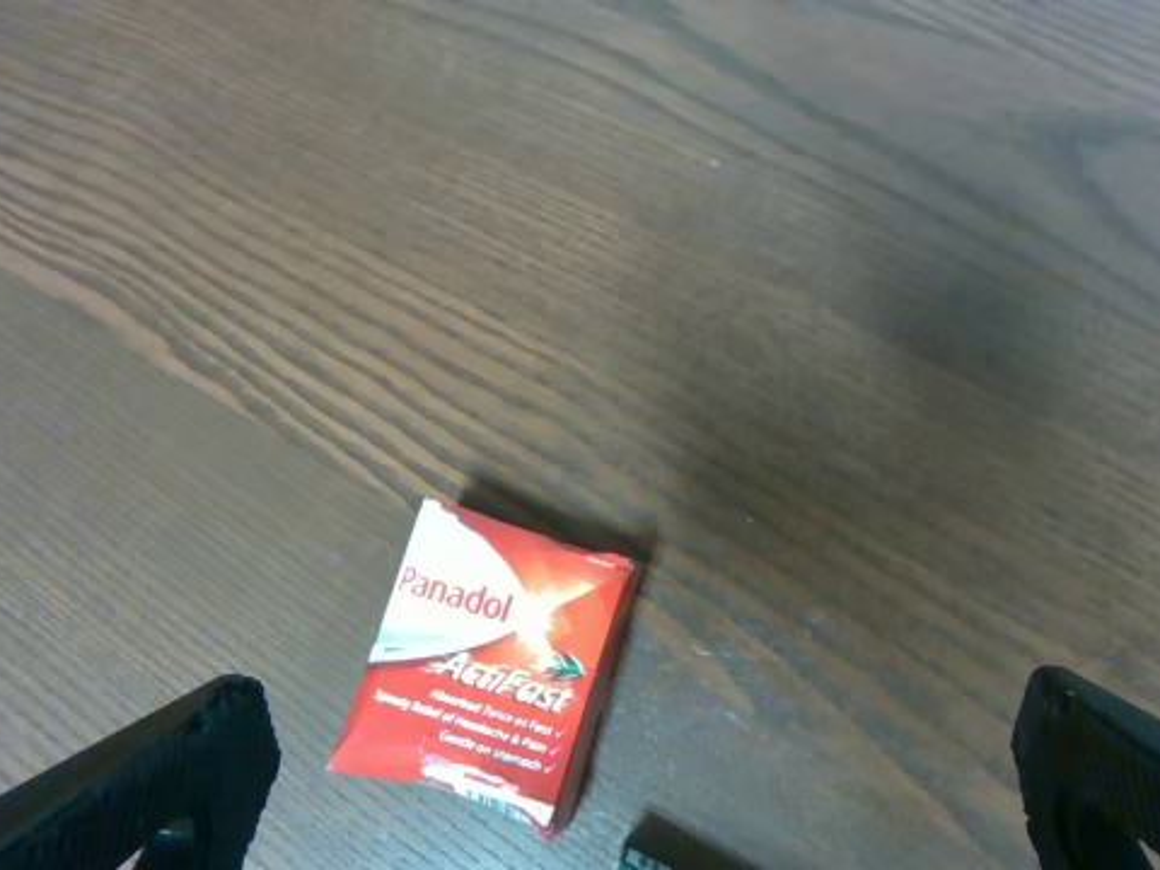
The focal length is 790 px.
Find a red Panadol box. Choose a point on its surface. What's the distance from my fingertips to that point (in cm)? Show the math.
Where the fingertips would meet: at (617, 714), depth ≈ 9.5 cm
Red Panadol box: at (482, 692), depth ≈ 22.8 cm
Forward = object depth - fingertip depth = 22.8 - 9.5 = 13.3 cm
Right of the fingertips ≈ -4.1 cm
Down from the fingertips ≈ 4.1 cm
Distance = √(forward² + right² + down²) = √(13.3² + (-4.1)² + 4.1²) = 14.5 cm
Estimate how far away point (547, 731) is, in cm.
22.5
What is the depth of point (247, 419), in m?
0.301
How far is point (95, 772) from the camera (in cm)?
6.8
